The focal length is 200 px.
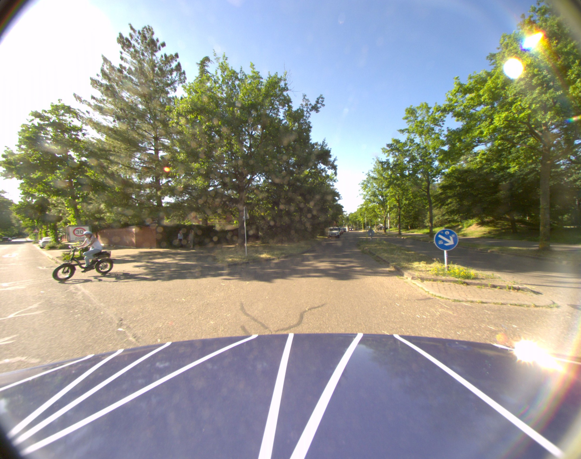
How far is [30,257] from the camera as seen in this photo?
16171 millimetres

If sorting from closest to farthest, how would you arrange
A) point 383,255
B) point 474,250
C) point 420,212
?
point 383,255
point 474,250
point 420,212

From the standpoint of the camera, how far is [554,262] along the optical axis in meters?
8.26

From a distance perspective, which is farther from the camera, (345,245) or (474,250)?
(345,245)

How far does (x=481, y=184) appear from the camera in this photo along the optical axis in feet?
69.0

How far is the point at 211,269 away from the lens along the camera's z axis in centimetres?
936

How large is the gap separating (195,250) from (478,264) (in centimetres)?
1720

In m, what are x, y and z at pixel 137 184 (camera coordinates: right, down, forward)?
(-11.60, -3.51, 15.30)

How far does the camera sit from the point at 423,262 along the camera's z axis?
808 cm

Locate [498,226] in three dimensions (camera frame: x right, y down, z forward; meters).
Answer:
(23.88, -0.60, 23.56)

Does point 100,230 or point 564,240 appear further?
point 100,230

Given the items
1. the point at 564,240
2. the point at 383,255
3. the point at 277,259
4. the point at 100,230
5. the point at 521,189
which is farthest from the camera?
the point at 100,230

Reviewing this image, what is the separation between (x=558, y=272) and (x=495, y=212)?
21.8 metres

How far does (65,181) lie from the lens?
39.0 ft

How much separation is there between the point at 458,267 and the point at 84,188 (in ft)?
58.4

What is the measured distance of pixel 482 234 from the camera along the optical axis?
73.2 ft

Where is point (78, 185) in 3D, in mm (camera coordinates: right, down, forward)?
(-11614, -2516, 11135)

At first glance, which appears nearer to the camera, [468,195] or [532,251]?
[532,251]

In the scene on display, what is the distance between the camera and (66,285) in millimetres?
6972

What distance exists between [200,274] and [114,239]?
20341mm

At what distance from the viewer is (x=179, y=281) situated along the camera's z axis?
23.3ft

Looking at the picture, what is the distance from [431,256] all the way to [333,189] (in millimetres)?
22885

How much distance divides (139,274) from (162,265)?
185 centimetres
